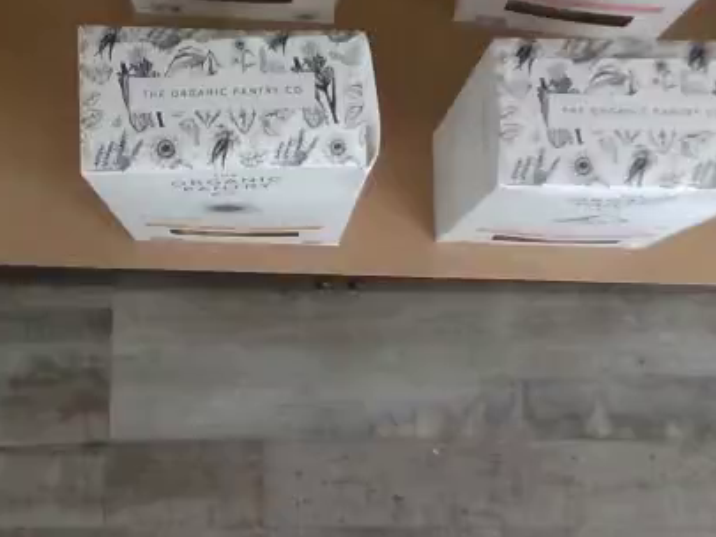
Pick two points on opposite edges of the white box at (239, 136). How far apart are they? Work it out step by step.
Actual span ≈ 12.4 cm
Edge pixels: (81, 132), (380, 140)
Span in the image = √((380 - 81)² + (140 - 132)²) = 299 px
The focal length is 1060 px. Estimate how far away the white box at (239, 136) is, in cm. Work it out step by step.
Distance from the camera = focal length · actual span / span in the image = 1060 · 12.4 / 299 = 44.0 cm
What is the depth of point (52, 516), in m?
0.66
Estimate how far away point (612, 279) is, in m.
0.63
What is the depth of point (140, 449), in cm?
66.9
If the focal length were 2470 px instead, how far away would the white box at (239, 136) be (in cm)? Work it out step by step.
Distance from the camera = focal length · actual span / span in the image = 2470 · 12.4 / 299 = 102.4 cm
